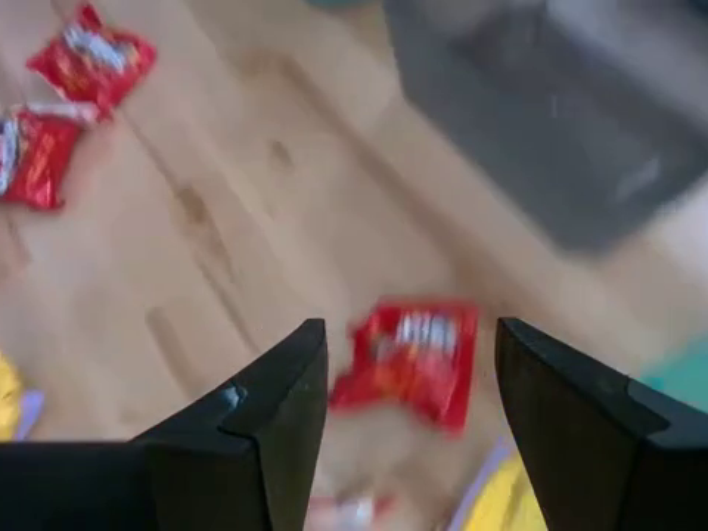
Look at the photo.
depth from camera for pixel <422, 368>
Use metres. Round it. Around 0.24 metres.
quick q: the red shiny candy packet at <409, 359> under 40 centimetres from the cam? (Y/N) Y.
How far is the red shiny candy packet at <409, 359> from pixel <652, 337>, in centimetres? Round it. Around 13 centimetres.
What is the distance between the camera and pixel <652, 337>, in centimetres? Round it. Around 24 centimetres.
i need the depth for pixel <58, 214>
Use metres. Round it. Around 0.33 metres.
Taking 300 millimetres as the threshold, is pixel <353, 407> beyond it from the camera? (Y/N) N.
